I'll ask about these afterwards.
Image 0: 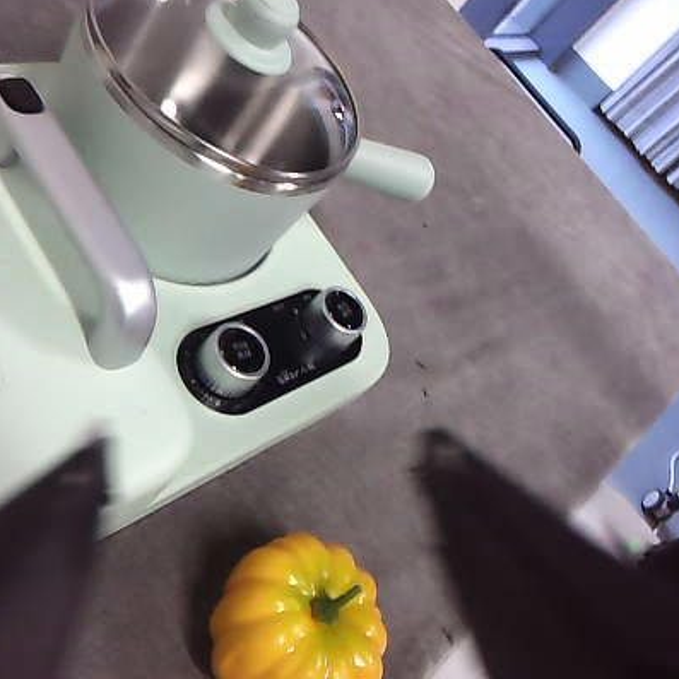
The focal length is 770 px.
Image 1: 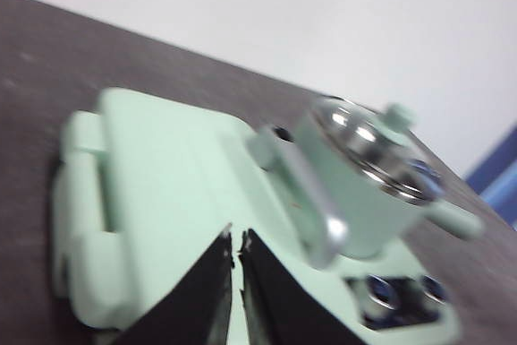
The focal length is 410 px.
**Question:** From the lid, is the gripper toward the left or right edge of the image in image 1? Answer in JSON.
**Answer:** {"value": "left"}

